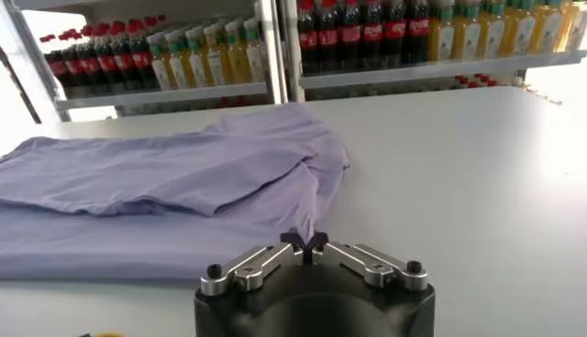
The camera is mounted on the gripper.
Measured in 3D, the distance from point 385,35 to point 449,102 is 580 mm.
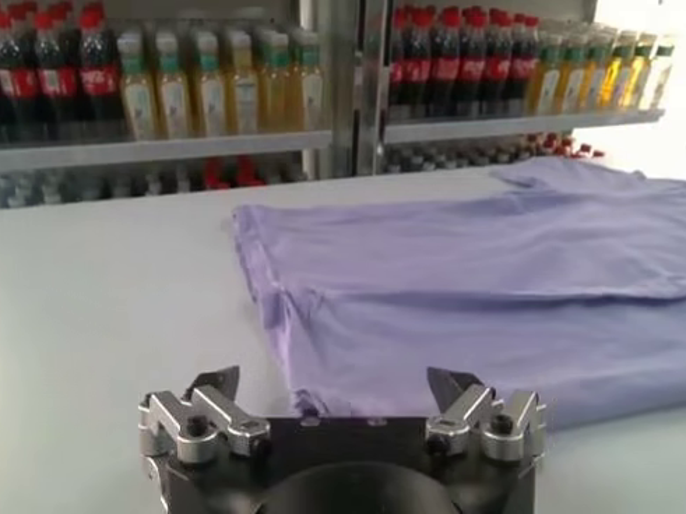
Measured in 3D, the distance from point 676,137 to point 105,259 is 1569 mm.
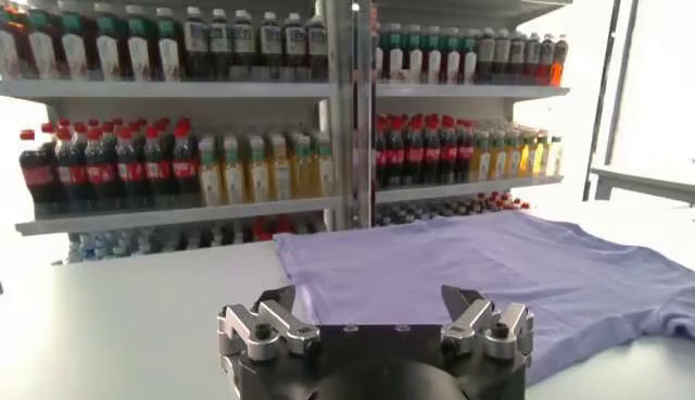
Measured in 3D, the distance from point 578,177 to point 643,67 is 1414 mm.
